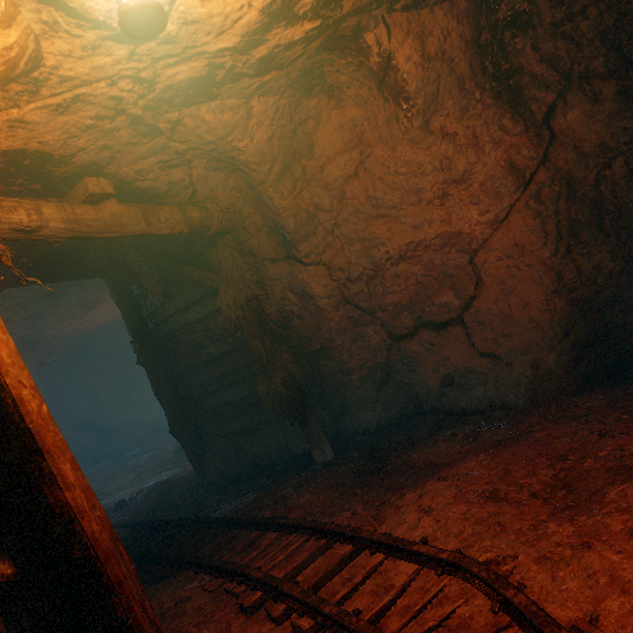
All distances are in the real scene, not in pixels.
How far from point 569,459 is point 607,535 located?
1.21m

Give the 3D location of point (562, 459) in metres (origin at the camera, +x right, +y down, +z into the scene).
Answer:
(2.06, 1.19, 3.46)

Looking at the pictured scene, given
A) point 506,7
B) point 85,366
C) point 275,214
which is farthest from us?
point 85,366

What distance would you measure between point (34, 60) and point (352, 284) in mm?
4145

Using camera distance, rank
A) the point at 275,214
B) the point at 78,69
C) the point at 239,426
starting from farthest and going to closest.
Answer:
1. the point at 239,426
2. the point at 275,214
3. the point at 78,69

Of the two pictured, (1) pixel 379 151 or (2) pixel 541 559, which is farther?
(1) pixel 379 151

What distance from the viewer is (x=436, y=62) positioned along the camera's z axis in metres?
5.15

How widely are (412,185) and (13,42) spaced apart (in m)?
3.96

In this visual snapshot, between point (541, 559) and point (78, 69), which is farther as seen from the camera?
point (78, 69)

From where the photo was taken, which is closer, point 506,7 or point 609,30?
point 609,30

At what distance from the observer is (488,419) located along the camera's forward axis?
5.43m

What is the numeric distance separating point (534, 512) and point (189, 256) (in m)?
6.54

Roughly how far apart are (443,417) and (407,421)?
0.73 m

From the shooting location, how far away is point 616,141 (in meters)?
4.88

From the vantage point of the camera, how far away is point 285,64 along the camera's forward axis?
197 inches

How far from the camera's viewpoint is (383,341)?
6785mm

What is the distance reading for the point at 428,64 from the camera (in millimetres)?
5117

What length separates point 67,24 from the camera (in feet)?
11.7

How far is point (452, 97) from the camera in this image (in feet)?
17.6

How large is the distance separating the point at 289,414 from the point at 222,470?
7.15 feet

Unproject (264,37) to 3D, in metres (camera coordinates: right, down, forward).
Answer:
(-0.43, -2.46, 4.36)

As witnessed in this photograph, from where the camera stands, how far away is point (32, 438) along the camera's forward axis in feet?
6.95

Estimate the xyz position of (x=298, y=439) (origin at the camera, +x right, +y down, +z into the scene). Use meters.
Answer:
(-0.30, 2.22, 7.80)
